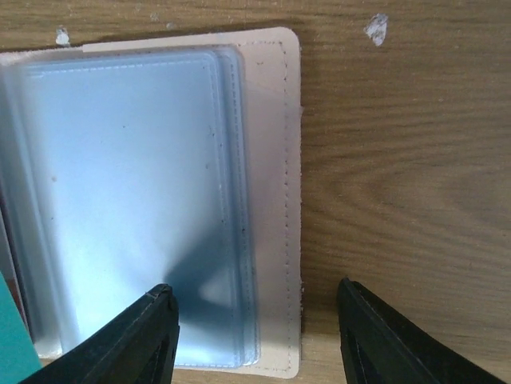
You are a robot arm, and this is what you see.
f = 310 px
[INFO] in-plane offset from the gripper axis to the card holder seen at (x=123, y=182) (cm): 4.0 left and 3.4 up
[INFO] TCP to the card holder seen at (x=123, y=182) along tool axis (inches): 0.5
